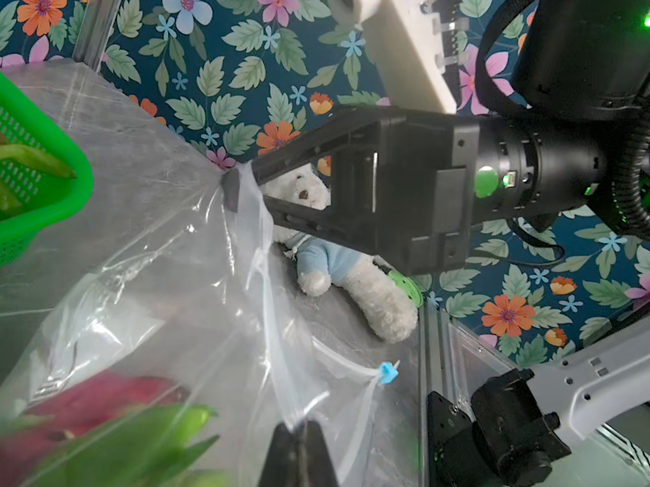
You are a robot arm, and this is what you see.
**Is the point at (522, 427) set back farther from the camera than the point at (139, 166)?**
No

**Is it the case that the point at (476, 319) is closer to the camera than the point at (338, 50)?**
No

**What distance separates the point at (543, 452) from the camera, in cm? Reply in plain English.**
I'd say 43.1 centimeters.

